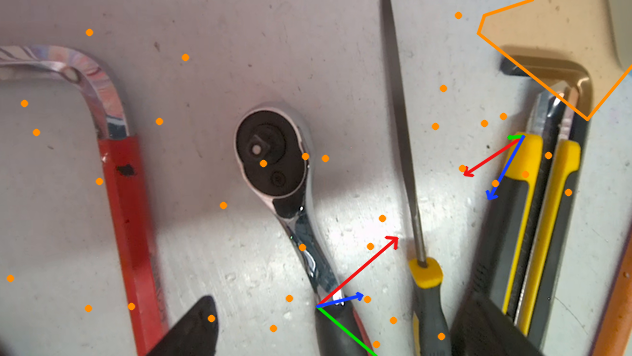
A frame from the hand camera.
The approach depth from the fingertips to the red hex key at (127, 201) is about 30 mm.
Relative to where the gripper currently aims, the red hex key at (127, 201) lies 73 mm to the left and 18 mm up.
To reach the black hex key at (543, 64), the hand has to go right.
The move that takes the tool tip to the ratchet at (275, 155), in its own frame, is 21 mm to the left, 32 mm up and 35 mm forward.
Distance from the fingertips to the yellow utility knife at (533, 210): 104 mm.
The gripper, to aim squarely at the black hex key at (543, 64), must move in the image up.
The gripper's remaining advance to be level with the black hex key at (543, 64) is 69 mm.
